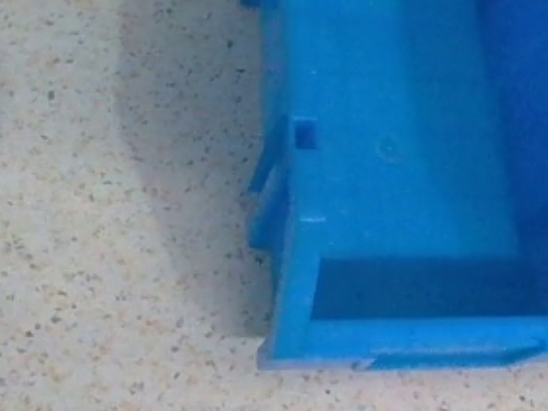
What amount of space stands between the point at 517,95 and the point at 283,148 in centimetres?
16.8

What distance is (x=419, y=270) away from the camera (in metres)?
0.366

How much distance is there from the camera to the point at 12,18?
0.376 metres

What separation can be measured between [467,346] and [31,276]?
18.8 cm

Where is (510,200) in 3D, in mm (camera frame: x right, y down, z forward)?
(121, -3, 386)

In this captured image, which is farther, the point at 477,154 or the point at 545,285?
the point at 477,154

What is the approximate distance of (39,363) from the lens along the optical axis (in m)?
0.324

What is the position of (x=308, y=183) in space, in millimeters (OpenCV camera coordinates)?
(12, -8, 252)

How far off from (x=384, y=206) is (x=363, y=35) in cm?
9.8

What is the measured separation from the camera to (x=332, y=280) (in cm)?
35.6

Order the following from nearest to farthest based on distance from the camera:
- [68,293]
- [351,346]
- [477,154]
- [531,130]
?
[351,346], [68,293], [531,130], [477,154]

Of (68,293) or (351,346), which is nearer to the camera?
(351,346)

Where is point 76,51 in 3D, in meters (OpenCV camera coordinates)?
(-0.100, -0.078, 0.377)

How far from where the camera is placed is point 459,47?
1.358 feet

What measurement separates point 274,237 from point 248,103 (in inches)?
3.42

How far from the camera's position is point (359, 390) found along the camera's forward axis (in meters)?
0.344

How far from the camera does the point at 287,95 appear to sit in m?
0.270

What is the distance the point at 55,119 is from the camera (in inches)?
14.25

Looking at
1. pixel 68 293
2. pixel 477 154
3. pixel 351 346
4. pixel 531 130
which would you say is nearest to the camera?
pixel 351 346

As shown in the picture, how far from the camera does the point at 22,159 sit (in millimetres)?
352

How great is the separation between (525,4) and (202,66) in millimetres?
166

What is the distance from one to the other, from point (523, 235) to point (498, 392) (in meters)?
0.077
